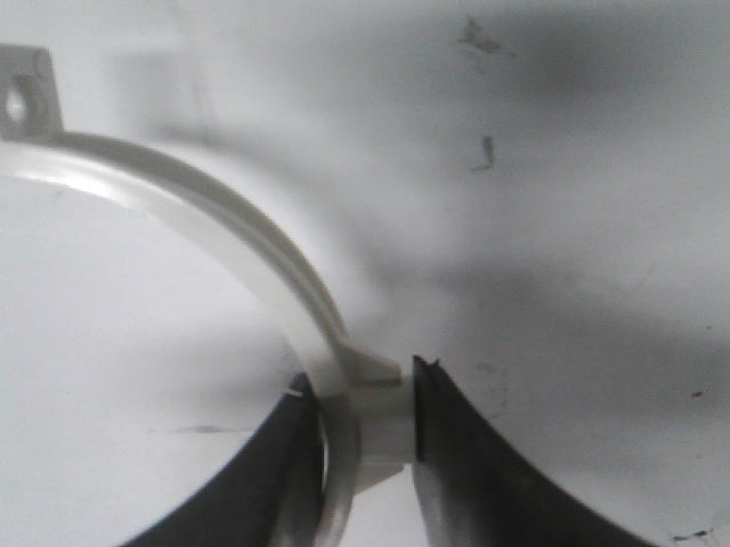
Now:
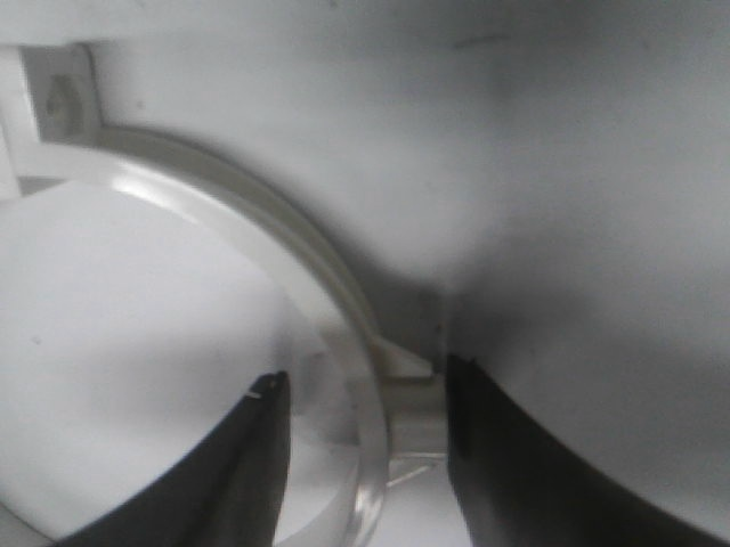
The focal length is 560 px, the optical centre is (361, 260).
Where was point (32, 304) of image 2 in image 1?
out of view
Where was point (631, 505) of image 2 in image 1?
on the gripper
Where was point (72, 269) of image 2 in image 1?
out of view
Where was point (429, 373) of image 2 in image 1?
moved
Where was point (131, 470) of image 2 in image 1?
out of view
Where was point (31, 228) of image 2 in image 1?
out of view
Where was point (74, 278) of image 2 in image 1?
out of view
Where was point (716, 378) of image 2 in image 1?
out of view
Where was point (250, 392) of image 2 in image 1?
on the gripper
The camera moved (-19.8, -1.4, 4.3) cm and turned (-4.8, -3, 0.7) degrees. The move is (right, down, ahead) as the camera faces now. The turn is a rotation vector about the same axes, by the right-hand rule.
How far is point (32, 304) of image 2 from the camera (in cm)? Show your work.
In image 1: out of view, so can't triangulate
Depth by eye: about 12.7 cm
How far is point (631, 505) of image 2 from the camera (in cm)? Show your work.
In image 1: it moves with the camera, so can't triangulate
Depth by eye: about 6.8 cm
